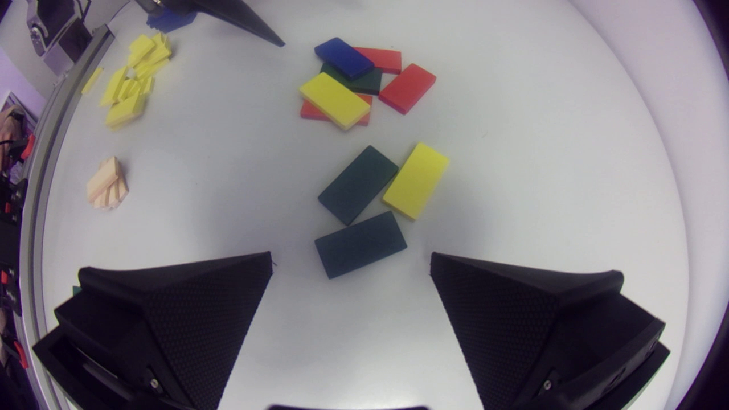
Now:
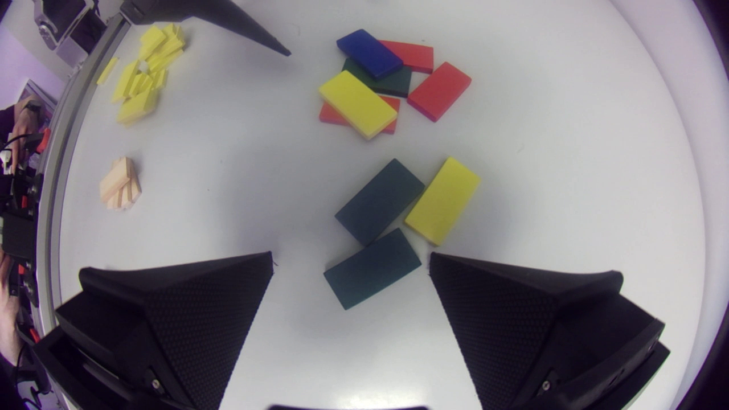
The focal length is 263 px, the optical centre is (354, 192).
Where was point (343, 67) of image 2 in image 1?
[320, 70]
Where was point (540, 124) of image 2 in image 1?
[502, 113]
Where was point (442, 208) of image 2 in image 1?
[415, 186]
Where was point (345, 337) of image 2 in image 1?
[334, 315]
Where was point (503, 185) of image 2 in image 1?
[471, 166]
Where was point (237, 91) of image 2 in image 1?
[223, 94]
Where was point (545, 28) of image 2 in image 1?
[506, 31]
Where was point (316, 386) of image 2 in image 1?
[309, 370]
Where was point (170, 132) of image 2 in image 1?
[157, 133]
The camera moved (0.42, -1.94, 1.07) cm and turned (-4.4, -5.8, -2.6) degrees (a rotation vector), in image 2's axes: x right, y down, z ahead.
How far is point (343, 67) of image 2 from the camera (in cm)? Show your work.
In image 1: (320, 70)
Lens distortion: too large to triangulate
Estimated depth ~ 15.3 cm
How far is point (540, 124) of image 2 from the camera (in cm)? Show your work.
In image 1: (502, 113)
Lens distortion: too large to triangulate
Estimated depth ~ 13.4 cm
